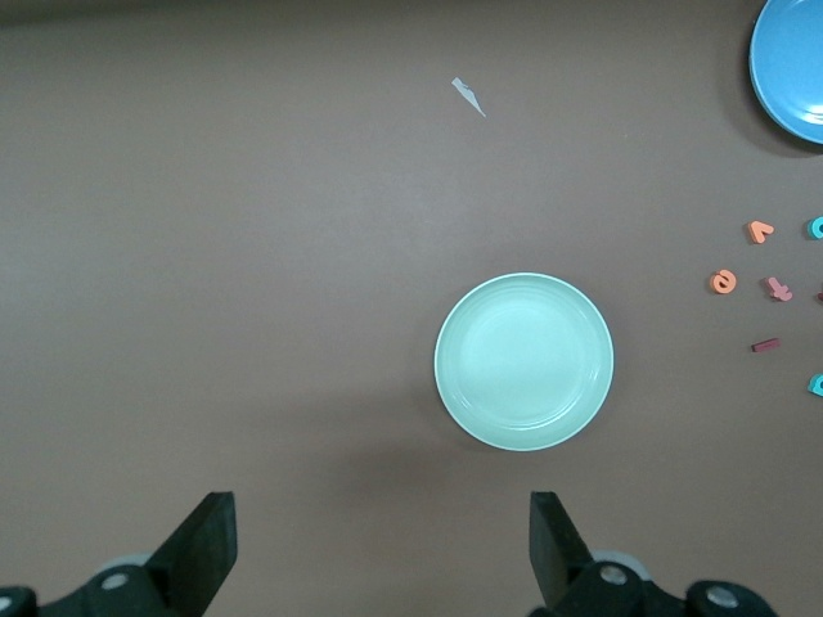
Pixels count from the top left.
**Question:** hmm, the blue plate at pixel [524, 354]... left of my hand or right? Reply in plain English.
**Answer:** Measured against the claw, the blue plate at pixel [524, 354] lies right.

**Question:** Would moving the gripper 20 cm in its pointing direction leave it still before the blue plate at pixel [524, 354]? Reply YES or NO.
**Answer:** YES

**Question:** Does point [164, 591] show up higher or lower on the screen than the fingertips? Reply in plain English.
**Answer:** In the picture, point [164, 591] appears lower than the fingertips.

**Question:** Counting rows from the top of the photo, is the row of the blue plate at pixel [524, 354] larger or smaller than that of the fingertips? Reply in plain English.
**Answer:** The row number is smaller for the blue plate at pixel [524, 354].

